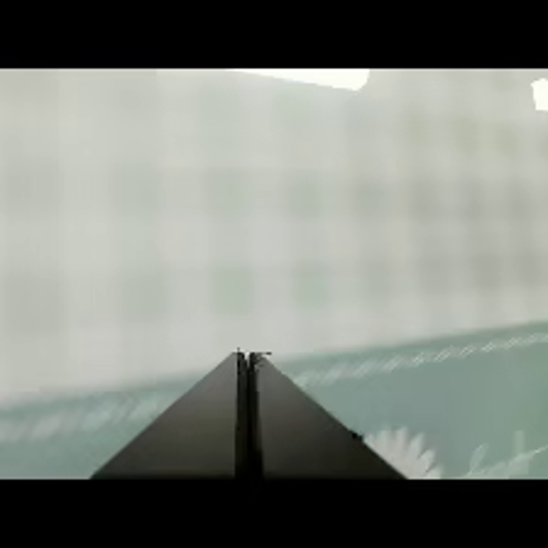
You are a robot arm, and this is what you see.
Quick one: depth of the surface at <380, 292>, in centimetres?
58
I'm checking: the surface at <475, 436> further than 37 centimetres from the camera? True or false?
True.
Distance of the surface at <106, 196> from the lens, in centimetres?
45
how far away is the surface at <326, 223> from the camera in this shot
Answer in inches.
22
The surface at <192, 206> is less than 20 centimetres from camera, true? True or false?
False.
